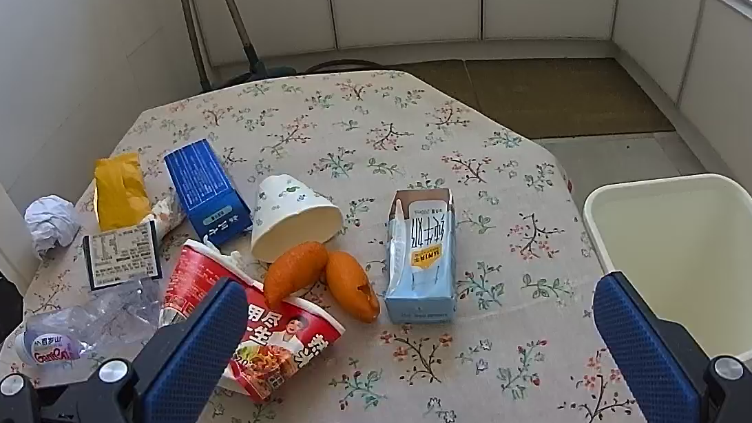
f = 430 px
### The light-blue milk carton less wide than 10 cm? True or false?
true

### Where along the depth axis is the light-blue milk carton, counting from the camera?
around 36.6 cm

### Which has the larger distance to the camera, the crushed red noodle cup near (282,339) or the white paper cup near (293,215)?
the white paper cup

